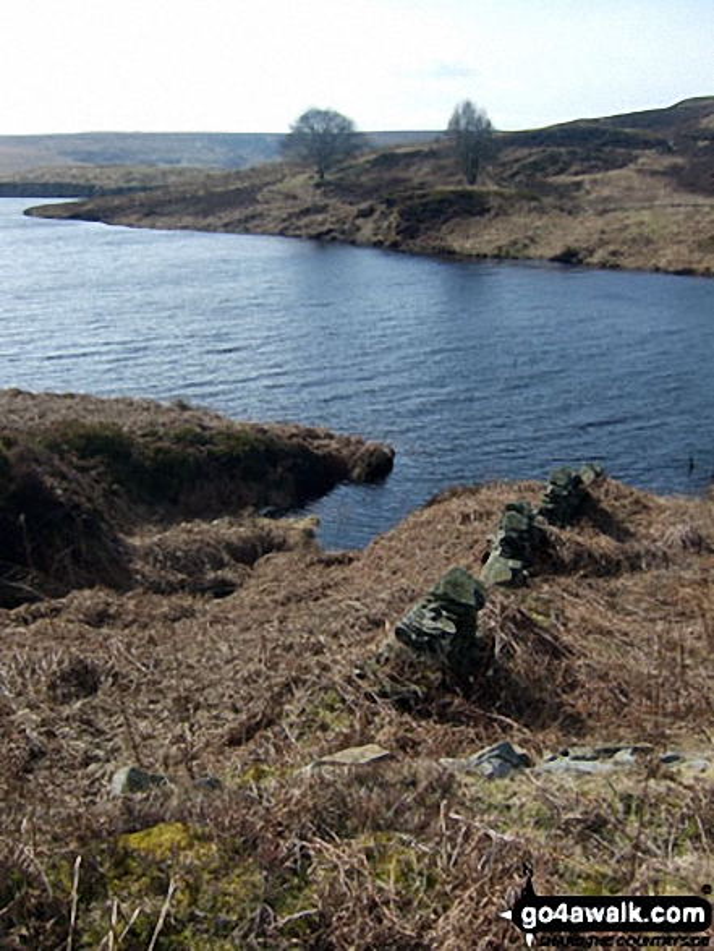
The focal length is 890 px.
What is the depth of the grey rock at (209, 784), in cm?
651.2
